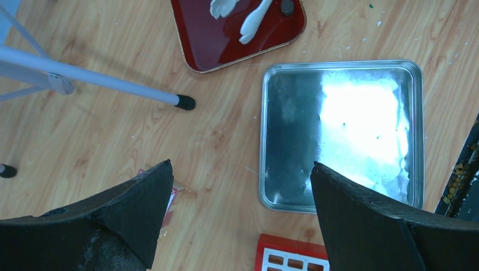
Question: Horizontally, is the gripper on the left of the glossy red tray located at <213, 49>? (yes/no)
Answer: no

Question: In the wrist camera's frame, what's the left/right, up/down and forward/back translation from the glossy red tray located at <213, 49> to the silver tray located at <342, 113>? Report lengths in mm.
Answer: 164mm right, 94mm down, 40mm back

